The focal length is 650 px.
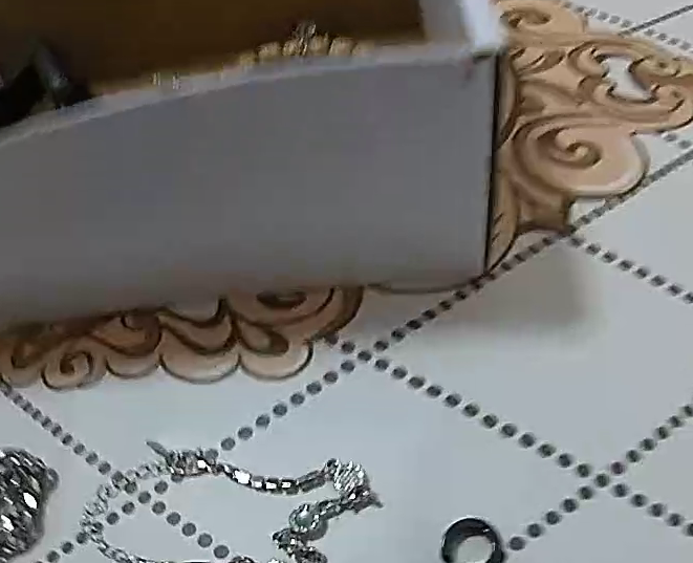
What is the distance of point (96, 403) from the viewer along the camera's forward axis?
0.16 meters

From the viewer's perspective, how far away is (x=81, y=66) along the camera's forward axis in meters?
0.23

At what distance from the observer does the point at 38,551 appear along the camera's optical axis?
5.47 inches

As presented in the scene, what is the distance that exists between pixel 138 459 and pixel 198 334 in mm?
36

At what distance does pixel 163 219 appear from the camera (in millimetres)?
142

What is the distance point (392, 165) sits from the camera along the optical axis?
0.13 meters

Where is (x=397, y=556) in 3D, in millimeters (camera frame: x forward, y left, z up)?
(128, -11, -58)

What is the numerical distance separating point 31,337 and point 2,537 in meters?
0.06

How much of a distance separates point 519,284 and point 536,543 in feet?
0.22

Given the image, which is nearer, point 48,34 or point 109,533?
point 109,533

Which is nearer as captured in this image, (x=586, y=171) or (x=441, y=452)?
(x=441, y=452)

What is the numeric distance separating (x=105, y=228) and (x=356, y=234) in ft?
0.19

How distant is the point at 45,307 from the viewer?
0.554 feet

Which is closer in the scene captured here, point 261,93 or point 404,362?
point 261,93

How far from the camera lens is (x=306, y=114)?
118 mm

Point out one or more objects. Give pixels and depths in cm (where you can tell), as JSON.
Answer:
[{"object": "small dark ring", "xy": [471, 542]}, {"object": "open white cardboard box", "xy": [185, 207], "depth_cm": 14.0}]

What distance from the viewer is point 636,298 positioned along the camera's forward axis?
156mm

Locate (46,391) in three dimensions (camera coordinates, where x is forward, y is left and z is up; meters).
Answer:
(0.165, 0.084, -0.028)
